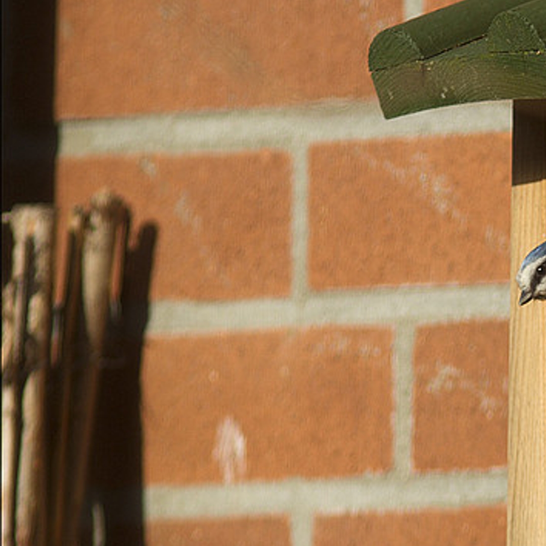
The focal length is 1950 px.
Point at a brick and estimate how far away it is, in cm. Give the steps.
Location: (268, 404)
Endpoints: (142, 414), (390, 397)
Apparent span = √((390 - 142)² + (414 - 397)²) = 249 px
Actual span ≈ 11.3 cm
Distance = focal length × actual span / apparent span = 1950 × 11.3 / 249 = 88.5 cm
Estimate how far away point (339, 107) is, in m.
0.875
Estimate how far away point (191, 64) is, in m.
0.893
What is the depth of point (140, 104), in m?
0.898
